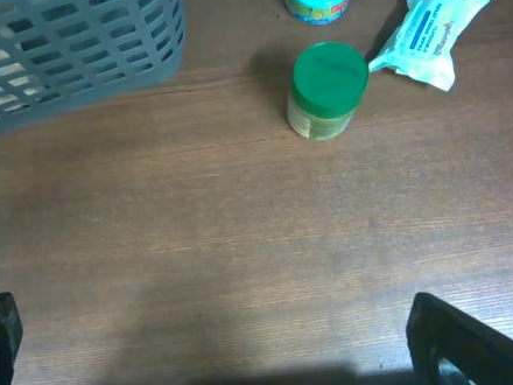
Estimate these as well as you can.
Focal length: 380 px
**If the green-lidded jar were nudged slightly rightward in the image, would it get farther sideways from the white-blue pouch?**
No.

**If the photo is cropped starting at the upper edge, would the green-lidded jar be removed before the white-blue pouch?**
No.

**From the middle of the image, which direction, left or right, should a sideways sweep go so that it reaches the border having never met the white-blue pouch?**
Left.

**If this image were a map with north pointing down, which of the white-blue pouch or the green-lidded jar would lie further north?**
The green-lidded jar.

